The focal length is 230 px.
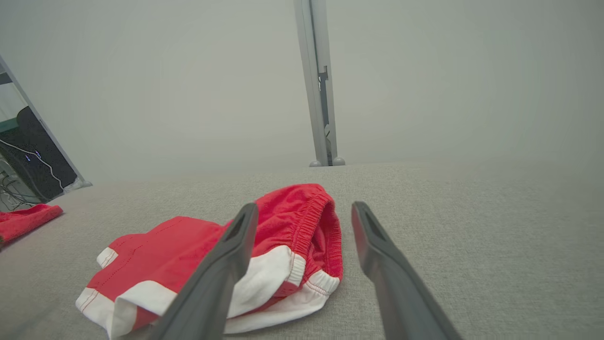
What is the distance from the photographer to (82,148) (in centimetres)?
86.0

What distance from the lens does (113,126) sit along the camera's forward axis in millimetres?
791

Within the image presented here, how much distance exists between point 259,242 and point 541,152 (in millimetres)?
815

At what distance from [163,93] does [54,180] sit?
1.332 m

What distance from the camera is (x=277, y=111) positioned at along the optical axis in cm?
67.5

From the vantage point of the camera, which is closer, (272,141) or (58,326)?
(58,326)

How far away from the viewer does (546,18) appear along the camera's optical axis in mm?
457

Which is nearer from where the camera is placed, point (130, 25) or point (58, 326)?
point (58, 326)

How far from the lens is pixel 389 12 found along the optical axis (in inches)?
20.23

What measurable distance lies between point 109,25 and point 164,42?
0.163 meters

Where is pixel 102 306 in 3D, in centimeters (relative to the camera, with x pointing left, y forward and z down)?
(19.1, 21.7, 11.3)

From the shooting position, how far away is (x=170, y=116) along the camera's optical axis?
73.7 cm

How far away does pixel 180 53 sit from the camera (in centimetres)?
62.8

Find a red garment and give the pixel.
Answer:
(23, 219)

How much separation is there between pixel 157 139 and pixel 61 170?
1.179 meters

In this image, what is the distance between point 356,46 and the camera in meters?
0.563

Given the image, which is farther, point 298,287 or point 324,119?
point 324,119

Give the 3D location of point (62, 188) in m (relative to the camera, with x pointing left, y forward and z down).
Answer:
(1.504, 1.423, -0.002)
